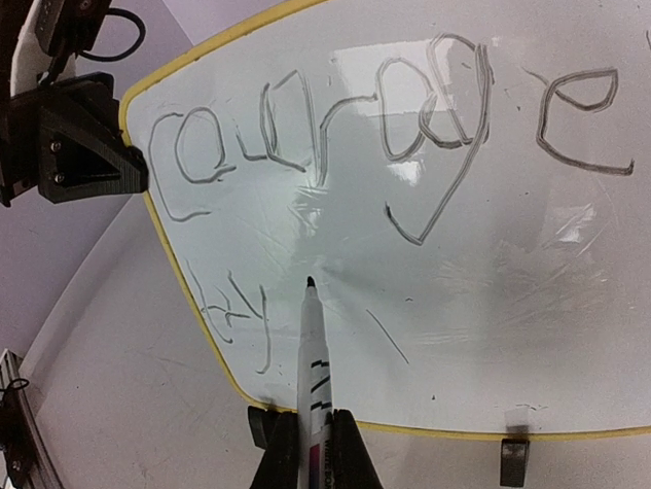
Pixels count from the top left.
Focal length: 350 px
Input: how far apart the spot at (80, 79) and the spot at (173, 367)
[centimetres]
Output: Approx. 26.2 centimetres
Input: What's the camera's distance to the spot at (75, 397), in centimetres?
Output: Approx. 34.0 centimetres
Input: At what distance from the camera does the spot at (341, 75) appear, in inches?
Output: Approx. 4.3 inches
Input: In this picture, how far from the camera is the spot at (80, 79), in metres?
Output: Approx. 0.173 metres
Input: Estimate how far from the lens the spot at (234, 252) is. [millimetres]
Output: Approx. 166 millimetres
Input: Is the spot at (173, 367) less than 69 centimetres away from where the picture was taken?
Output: Yes
